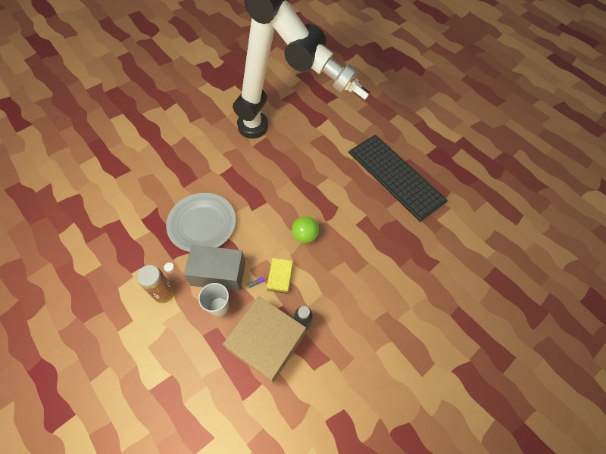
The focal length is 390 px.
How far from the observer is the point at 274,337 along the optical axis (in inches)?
39.18

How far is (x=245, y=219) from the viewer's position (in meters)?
1.25

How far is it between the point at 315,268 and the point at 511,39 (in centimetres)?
142.9

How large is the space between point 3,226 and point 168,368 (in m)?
0.72

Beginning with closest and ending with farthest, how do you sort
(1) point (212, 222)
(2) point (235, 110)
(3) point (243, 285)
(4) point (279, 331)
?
(4) point (279, 331)
(3) point (243, 285)
(1) point (212, 222)
(2) point (235, 110)

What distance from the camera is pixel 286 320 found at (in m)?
1.02

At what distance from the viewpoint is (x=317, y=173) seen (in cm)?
134.4

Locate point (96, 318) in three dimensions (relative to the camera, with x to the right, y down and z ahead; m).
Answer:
(-0.579, 0.256, 1.084)

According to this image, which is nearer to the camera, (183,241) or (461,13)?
(183,241)

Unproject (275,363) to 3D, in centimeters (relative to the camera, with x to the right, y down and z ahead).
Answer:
(-6.9, 34.1, 96.5)

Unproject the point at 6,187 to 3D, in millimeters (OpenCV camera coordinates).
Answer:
(-982, -132, 1280)

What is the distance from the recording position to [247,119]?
4.381 ft

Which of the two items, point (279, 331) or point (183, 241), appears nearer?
point (279, 331)

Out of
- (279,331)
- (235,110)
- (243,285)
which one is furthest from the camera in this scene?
(235,110)

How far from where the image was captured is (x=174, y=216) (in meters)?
1.23

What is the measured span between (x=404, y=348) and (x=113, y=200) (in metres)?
1.01

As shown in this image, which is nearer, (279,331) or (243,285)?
(279,331)

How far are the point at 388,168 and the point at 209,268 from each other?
69.9 cm

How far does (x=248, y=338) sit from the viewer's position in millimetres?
992

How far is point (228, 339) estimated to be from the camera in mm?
990

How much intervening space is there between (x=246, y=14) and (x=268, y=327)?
4.750 feet

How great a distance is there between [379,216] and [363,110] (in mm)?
474

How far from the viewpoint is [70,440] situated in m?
0.94
